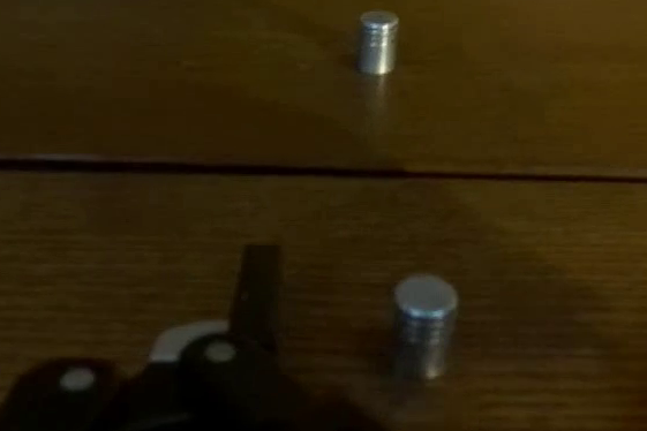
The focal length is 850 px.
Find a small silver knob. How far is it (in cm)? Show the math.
Position in the image: (424, 329)
Edge pixels: (425, 273), (425, 380)
Apparent size = 380 - 273 = 107 px
Physical size ≈ 2.0 cm
Distance from the camera = focal length * physical size / apparent size = 850 * 2.0 / 107 = 15.9 cm
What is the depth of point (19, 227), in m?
0.19
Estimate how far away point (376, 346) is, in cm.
16.5
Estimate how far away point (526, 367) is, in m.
0.16
